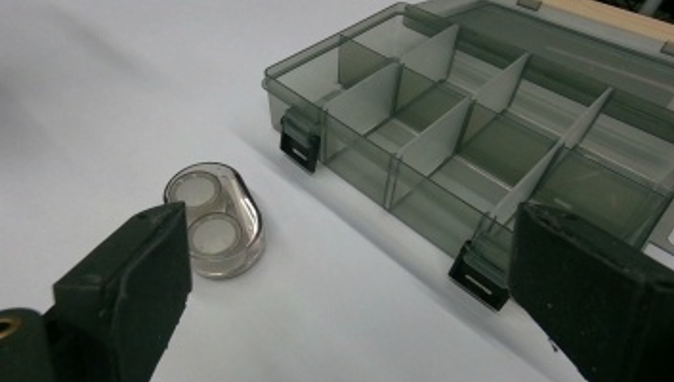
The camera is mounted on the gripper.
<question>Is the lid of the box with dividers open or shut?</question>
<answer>The lid is open.</answer>
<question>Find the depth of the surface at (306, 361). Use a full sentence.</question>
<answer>The z-distance from the camera to the surface at (306, 361) is 169 mm.</answer>
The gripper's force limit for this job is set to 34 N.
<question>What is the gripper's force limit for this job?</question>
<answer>34 N</answer>
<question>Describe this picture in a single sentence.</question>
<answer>Two dark gripper fingers reach over a white surface holding a see-through greenish-grey box with dividers and a small clear rounded item with two circles on it.</answer>
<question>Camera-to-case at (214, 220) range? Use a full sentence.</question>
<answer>The case at (214, 220) lies at roughly 195 mm from the camera.</answer>
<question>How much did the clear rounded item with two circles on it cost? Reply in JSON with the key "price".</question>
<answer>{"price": "can't tell from the photo"}</answer>
